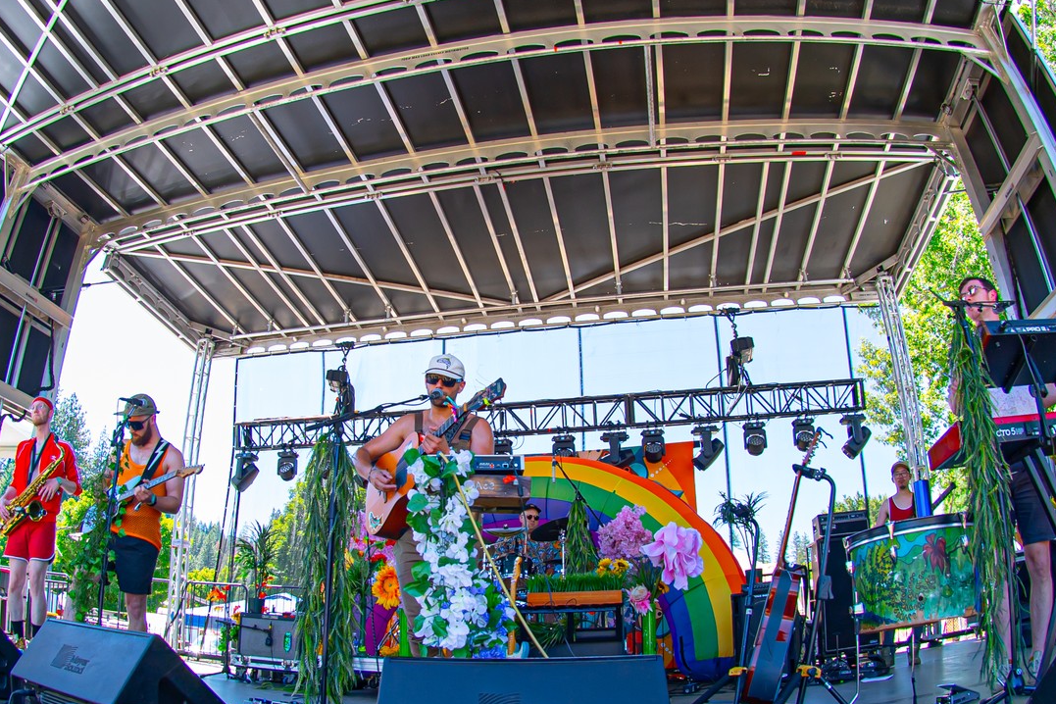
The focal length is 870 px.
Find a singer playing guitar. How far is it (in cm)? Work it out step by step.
Location: (421, 437)
Edges: (402, 609), (451, 355)
Span in pixels = sqrt((451 - 402)^2 + (609 - 355)^2) = 259 px
Actual span ≈ 134.8 cm
Distance = focal length * actual span / span in pixels = 870 * 134.8 / 259 = 452.8 cm
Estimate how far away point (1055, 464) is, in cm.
315.3
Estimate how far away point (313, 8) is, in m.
3.60
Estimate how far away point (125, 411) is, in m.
3.52
